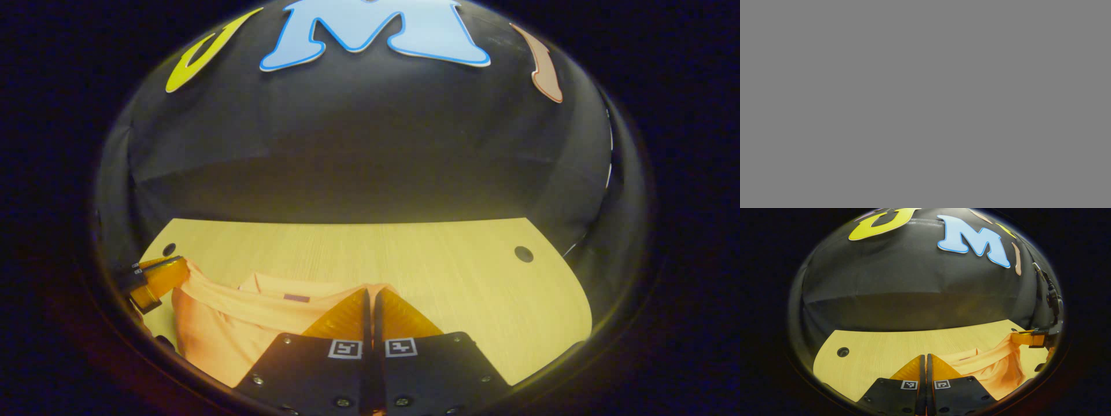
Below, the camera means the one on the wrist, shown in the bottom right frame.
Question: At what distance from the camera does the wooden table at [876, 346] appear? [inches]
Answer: 10.7 in

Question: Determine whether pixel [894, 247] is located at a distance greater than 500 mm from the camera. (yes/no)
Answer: No

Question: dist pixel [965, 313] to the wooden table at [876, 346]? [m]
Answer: 0.383 m

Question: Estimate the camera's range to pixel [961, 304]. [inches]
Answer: 13.9 in

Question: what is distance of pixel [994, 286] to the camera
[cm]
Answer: 33.0 cm

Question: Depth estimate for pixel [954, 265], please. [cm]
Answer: 28.1 cm

